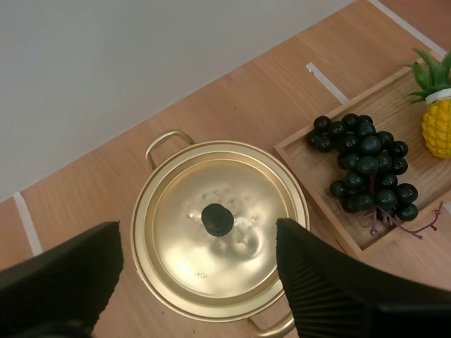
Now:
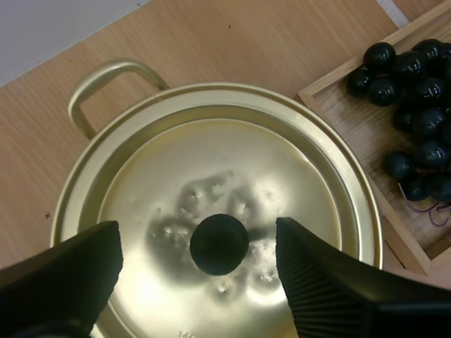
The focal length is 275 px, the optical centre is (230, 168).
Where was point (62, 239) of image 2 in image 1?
[136, 223]
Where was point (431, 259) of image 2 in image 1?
[362, 250]
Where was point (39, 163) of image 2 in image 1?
[116, 191]
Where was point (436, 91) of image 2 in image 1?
[353, 143]
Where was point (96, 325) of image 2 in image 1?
[151, 266]
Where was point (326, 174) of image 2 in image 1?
[280, 188]
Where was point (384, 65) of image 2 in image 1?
[324, 128]
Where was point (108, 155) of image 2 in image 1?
[162, 177]
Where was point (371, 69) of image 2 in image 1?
[318, 131]
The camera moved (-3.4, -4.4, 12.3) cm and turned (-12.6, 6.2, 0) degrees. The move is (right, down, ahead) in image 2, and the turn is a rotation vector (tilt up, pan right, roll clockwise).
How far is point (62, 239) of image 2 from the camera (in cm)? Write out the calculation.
In image 1: (136, 223)
Lens distortion: small
With the camera's turn undone = (136, 223) rotated by (12.6, -6.2, 0) degrees = (104, 163)
Shift in y = 163 - 239 = -76 px
Pixels from centre = 163 - 168 = -5 px
Depth = (focal length · move down - pixels from centre · move ahead) / shift = (275 · (-4.4) - (-5) · 12.3) / (-76) = (-1210 - (-61.5)) / (-76) = -1148.5 / (-76) = 15.1 cm
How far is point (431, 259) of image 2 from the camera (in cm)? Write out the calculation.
In image 1: (362, 250)
Lens distortion: small
With the camera's turn undone = (362, 250) rotated by (12.6, -6.2, 0) degrees = (323, 185)
Shift in x = 323 - 431 = -108 px
Pixels from centre = 323 - 230 = 93 px
Depth = (focal length · move right - pixels from centre · move ahead) / shift = (275 · (-3.4) - 93 · 12.3) / (-108) = (-935 - 1143.9) / (-108) = -2078.9 / (-108) = 19.2 cm
